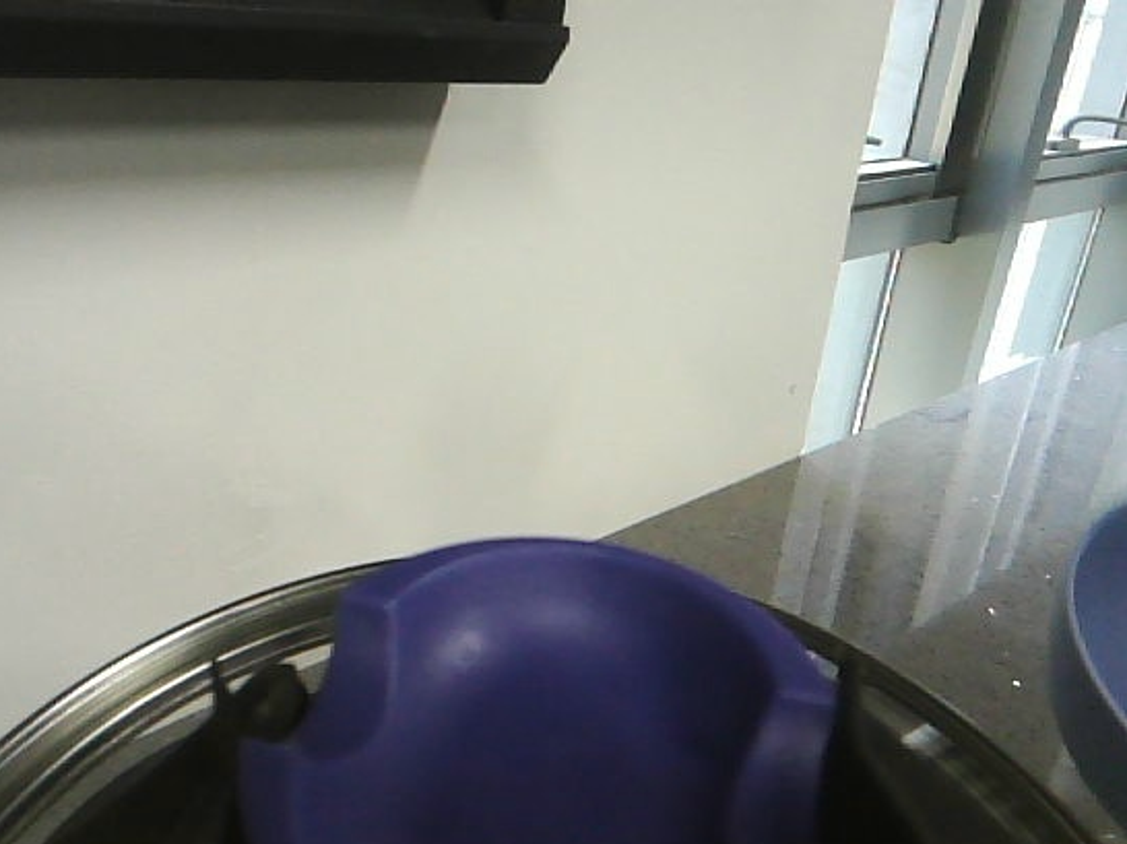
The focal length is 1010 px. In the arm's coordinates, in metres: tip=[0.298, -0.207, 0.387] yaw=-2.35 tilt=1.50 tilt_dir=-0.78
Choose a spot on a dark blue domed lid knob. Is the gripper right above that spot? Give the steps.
Dark blue domed lid knob: pixel (539, 774)
Going straight down, the gripper lands at: (546, 743)
Offset right in the picture: about -0.001 m
Offset up in the picture: about -0.010 m
Picture right, in the arm's axes = (cos(yaw), sin(yaw)) = (cos(-2.35), sin(-2.35)) = (-0.703, -0.711)
Picture up, in the arm's axes = (-sin(yaw), cos(yaw)) = (0.711, -0.703)
Move = offset right * picture right + offset up * picture up = -0.001 * (-0.703, -0.711) + (-0.010) * (0.711, -0.703) = (-0.006, 0.008) m
Target = tip + move = (0.298, -0.207) + (-0.006, 0.008) = (0.292, -0.199) m
Distance to move = sqrt((-0.006)^2 + 0.008^2) = 0.010 m
Lined up (within 0.02 m)? 0.010 < 0.02, so yes
